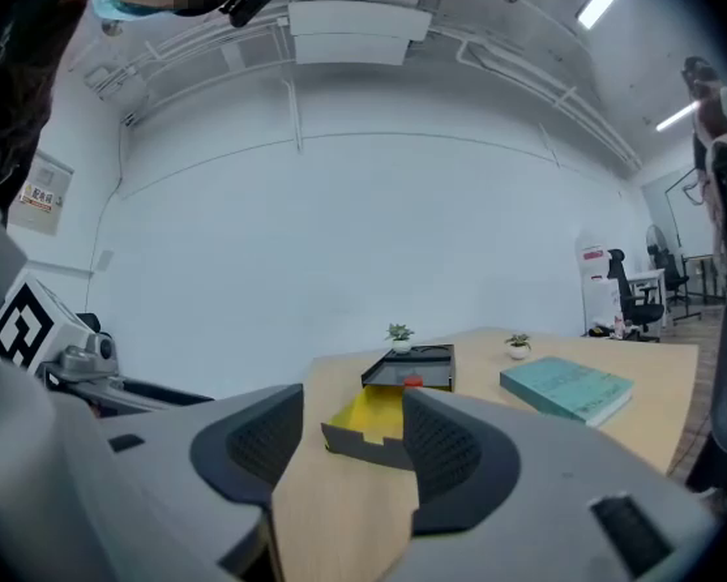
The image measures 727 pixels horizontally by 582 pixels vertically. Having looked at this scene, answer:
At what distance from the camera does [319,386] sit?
1.963ft

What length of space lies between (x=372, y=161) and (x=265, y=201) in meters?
0.738

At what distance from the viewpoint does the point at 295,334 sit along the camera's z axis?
1013mm

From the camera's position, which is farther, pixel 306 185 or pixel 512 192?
pixel 512 192

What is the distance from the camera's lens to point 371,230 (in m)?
1.113

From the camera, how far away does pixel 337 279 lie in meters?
1.065

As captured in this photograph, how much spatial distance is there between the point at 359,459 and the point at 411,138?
5.666 ft

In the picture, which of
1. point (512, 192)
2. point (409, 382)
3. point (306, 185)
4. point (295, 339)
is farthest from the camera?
point (512, 192)

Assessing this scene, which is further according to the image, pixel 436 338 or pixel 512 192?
pixel 512 192

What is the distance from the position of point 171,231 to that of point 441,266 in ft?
5.926

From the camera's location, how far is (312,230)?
107.5 cm

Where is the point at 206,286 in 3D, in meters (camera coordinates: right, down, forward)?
(-0.933, -0.028, 0.974)

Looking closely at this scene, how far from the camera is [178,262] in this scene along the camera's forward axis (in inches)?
37.80

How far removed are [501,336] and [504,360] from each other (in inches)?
13.90

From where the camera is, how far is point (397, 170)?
3.855 ft

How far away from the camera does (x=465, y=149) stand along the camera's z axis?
127.0 centimetres

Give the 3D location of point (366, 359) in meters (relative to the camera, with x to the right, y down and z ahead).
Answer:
(0.014, 0.311, 0.863)
